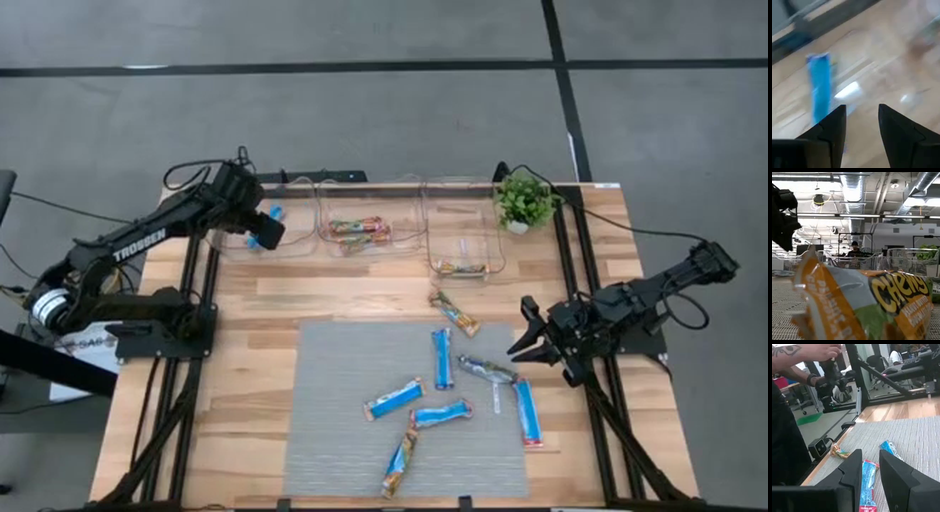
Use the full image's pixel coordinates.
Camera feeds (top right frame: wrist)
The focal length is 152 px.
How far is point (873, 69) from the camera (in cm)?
22.5
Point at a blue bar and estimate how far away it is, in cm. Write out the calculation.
Location: (820, 87)
Edge pixels: (812, 89), (832, 87)
Size in pixels = √((832 − 812)² + (89 − 87)²) = 20 px
Physical size ≈ 3.0 cm
Depth = focal length × physical size ÷ size in pixels = 152 × 3.0 ÷ 20 = 22.8 cm
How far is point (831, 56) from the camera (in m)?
0.23
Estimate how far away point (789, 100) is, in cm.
21.7
